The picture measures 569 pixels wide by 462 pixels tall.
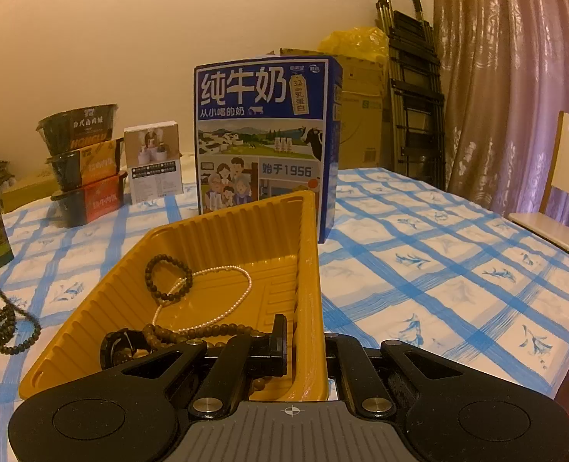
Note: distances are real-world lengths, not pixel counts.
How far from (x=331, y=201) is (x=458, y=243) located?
0.24 metres

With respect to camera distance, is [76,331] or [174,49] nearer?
[76,331]

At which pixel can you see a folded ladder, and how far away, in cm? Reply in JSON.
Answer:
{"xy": [415, 87], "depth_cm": 136.1}

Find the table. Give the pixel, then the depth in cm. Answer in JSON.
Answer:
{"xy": [446, 264], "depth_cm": 37.5}

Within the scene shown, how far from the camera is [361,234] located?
1.535ft

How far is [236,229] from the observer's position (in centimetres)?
32.9

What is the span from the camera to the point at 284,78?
1.198ft

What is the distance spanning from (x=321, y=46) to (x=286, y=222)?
3.991 ft

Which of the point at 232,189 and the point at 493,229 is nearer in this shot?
the point at 232,189

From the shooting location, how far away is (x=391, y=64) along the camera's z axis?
1277 mm

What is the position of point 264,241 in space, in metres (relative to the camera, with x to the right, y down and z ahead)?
(-0.023, 0.012, 0.327)

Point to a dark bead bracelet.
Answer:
[168,275]

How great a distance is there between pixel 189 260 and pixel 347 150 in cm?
73.6

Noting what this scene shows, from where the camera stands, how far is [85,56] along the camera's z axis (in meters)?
0.82

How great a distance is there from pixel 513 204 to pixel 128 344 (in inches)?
64.61

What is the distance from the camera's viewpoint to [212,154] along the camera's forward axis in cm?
44.6

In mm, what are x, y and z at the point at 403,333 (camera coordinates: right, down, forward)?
(116, 98, 249)

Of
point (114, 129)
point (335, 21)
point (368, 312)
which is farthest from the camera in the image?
point (335, 21)

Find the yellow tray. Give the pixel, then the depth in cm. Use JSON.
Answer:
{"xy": [230, 233], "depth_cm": 33.0}

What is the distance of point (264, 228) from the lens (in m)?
0.32

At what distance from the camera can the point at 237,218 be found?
325 millimetres

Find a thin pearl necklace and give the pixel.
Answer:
[223, 294]

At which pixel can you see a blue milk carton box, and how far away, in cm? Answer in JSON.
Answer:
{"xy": [262, 140], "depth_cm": 41.1}
